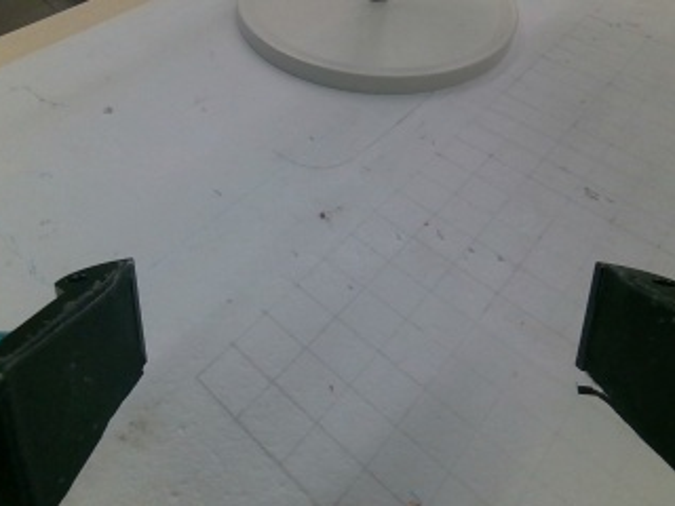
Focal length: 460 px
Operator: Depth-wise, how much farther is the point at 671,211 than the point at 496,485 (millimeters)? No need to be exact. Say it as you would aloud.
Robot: Eighty-four millimetres.
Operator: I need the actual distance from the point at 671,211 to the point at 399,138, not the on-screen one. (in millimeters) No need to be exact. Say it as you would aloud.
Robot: One hundred forty-nine millimetres.
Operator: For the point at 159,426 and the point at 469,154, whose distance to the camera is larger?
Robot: The point at 469,154.
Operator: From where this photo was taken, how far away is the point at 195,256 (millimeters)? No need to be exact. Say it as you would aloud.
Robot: Two hundred fifteen millimetres.
